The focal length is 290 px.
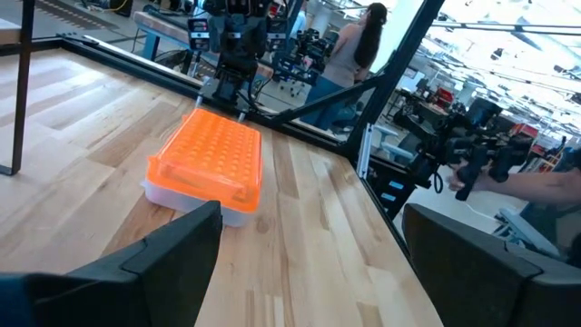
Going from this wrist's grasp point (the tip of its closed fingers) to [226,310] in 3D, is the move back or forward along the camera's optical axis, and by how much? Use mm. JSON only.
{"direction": "forward", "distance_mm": 160}

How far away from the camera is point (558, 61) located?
10.308 ft

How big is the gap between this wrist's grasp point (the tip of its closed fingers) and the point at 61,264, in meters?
0.250

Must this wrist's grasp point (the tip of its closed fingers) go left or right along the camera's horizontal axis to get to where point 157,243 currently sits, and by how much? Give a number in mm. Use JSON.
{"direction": "left", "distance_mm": 43}

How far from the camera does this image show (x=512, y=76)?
3321 mm

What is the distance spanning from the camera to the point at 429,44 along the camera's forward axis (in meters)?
3.519

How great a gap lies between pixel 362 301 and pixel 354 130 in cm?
52.7

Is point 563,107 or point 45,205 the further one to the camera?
point 563,107

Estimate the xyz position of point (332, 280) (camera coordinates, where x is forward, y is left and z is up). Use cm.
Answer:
(36.5, -5.0, -14.1)

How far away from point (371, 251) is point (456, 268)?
0.406m

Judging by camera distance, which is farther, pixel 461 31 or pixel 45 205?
pixel 461 31

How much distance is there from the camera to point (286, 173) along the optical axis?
57.4 cm

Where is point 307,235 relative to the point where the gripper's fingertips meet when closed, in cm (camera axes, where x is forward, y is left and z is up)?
(31.5, -1.1, -8.1)

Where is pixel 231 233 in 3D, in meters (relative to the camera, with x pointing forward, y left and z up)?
(0.362, 0.076, -0.083)

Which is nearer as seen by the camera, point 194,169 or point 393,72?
point 194,169

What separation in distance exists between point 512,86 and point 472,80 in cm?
52.8

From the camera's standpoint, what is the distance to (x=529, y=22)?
127.76 inches

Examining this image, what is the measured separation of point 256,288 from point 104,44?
30.00 inches

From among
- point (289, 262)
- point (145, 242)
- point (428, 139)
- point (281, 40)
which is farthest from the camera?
point (428, 139)

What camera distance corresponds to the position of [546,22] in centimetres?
320.5

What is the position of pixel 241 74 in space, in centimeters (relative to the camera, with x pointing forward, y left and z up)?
(71.3, 12.5, 22.4)

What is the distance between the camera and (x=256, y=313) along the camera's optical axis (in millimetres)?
279

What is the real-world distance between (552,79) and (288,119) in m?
3.815

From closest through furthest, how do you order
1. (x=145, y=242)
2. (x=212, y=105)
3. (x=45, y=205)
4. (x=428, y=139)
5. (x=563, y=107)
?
(x=145, y=242)
(x=45, y=205)
(x=212, y=105)
(x=428, y=139)
(x=563, y=107)

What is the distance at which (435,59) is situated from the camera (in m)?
3.515

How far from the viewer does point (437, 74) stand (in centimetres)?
335.1

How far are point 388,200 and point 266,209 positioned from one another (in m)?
0.582
